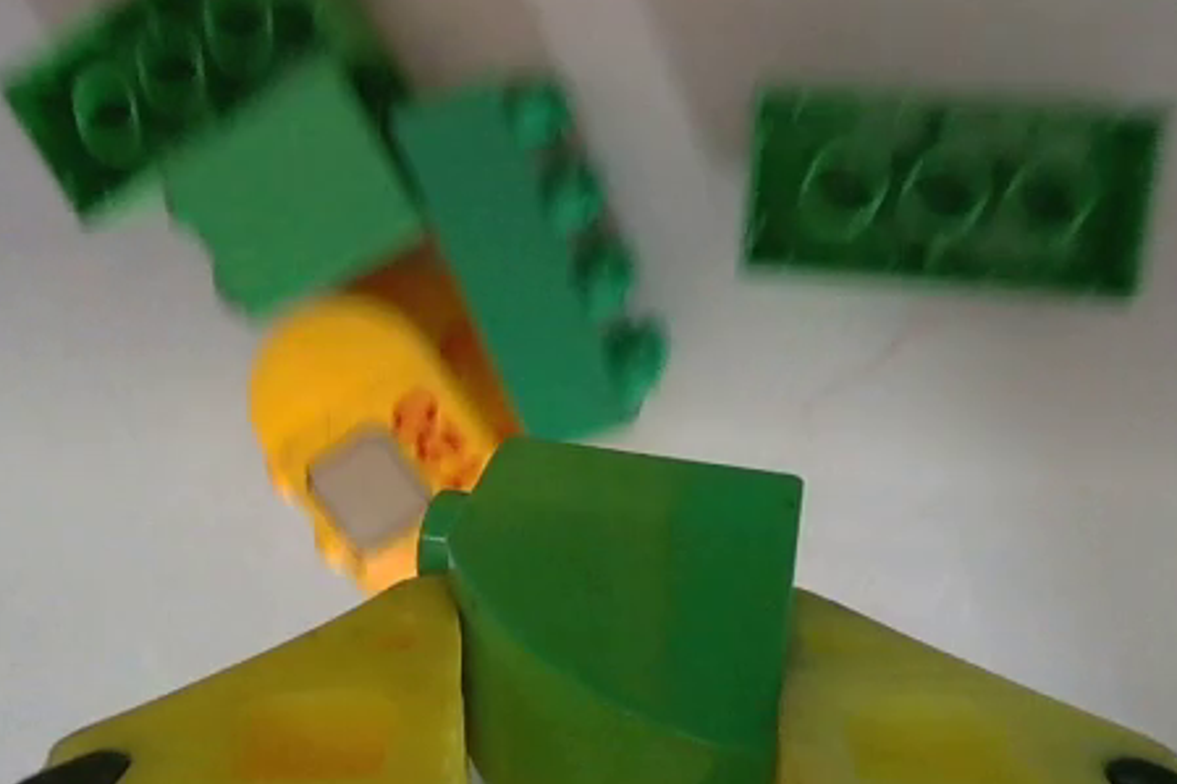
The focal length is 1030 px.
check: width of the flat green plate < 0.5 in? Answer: no
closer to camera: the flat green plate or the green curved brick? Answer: the green curved brick
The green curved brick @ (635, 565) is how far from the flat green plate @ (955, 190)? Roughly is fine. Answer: 4 in
